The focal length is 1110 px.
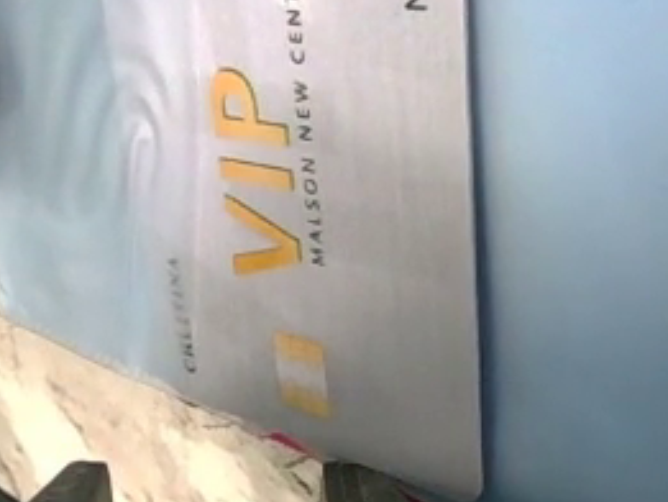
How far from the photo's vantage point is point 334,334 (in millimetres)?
136

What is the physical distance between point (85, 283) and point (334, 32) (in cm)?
6.7

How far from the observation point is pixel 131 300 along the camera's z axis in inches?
6.35

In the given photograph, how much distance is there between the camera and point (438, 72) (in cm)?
11.4

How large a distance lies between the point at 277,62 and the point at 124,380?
0.085 meters

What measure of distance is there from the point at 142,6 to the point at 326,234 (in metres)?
0.038

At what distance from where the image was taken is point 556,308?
4.46 inches

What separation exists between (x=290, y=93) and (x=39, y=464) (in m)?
0.133

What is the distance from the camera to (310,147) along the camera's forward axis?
0.129 metres

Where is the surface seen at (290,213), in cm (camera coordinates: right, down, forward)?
(-0.5, -0.4, 13.4)

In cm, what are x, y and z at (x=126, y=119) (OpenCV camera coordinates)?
(-2.8, -1.7, 14.8)

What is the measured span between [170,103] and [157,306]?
1.22 inches

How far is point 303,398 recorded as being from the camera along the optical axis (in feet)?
0.472

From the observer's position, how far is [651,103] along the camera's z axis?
9.9cm

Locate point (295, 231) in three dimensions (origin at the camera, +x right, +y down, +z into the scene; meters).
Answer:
(-0.005, -0.002, 0.135)

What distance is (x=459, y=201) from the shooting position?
117 mm

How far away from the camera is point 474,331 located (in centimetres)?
12.2

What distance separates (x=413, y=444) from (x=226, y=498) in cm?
6.0
